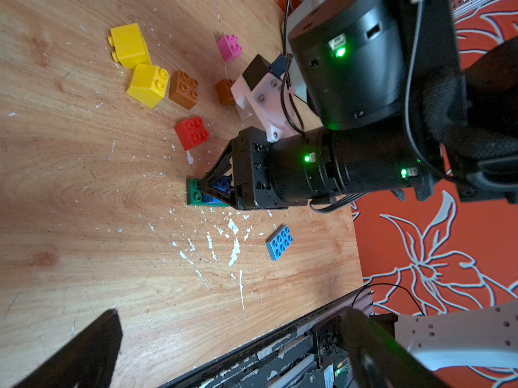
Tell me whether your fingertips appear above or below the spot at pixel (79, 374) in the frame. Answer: above
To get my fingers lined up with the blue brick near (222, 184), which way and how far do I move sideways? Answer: 0.8 centimeters left
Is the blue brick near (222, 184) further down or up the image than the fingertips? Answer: up
